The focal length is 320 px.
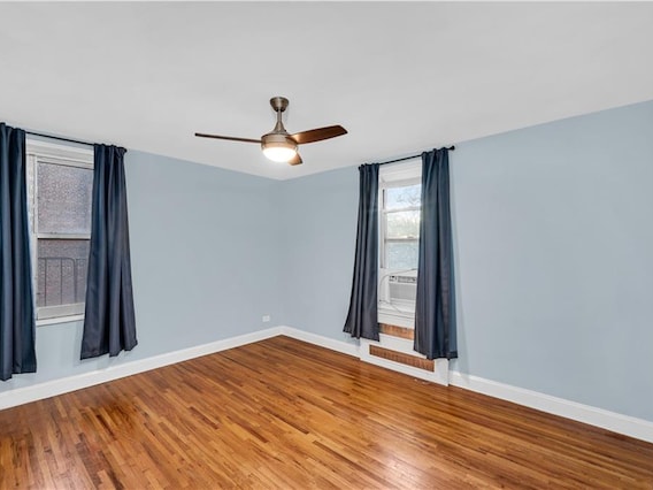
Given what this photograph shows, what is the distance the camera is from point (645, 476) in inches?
85.6

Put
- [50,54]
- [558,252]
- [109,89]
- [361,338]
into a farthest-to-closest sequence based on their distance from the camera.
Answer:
1. [361,338]
2. [558,252]
3. [109,89]
4. [50,54]

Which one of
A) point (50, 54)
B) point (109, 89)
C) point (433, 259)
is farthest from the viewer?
point (433, 259)

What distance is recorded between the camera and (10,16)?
1633mm

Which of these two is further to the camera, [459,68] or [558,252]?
[558,252]

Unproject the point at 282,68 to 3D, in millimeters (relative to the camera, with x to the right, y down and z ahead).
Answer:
(-293, -1165, 2117)

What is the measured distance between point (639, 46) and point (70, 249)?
5098mm

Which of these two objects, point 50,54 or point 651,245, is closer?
point 50,54

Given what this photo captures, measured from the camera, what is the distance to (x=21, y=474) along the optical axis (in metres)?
2.16

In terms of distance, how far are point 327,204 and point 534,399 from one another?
3.45 metres

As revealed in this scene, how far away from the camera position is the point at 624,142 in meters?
2.69

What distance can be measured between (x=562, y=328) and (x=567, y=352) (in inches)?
8.4

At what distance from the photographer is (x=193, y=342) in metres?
4.41

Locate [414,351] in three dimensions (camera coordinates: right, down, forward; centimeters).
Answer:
(104, 127, 383)

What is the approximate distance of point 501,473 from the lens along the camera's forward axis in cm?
220

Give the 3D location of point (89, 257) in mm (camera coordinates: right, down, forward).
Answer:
(-2605, 133, 3500)

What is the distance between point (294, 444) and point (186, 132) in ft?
10.2

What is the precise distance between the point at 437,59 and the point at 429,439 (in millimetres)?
2787

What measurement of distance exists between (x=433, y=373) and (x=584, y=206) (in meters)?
2.24

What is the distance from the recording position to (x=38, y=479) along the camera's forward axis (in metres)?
2.12

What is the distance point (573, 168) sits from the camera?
2.92 meters

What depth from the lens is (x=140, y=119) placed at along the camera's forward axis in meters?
2.96

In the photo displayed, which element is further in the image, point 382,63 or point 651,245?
point 651,245
